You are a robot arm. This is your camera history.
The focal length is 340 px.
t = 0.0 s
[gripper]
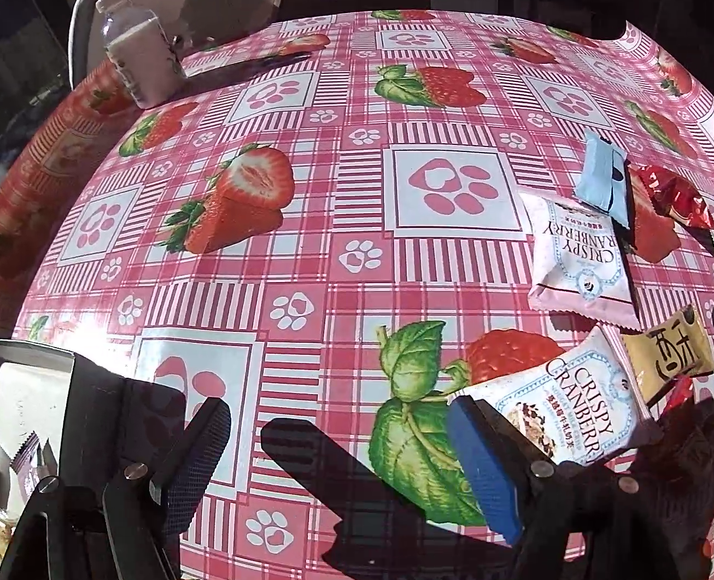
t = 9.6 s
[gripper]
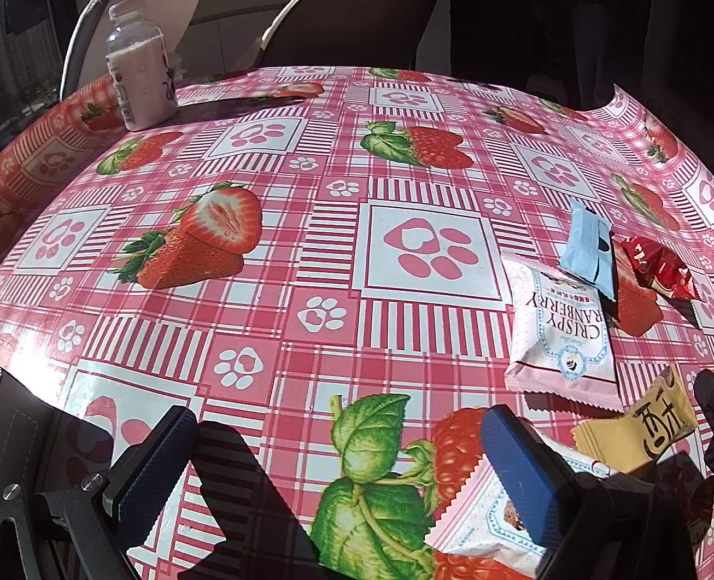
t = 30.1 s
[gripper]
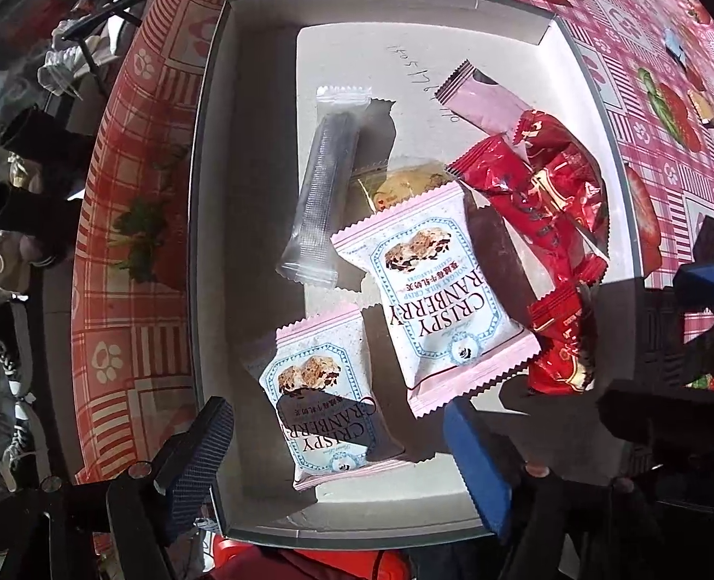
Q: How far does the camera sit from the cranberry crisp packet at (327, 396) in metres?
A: 0.13 m
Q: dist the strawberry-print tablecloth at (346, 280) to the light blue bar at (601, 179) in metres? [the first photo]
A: 0.16 m
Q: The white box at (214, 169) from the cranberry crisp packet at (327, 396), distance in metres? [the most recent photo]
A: 0.11 m
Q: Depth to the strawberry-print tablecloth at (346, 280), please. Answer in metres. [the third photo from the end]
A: 0.15 m
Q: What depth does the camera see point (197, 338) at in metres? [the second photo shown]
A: 0.13 m
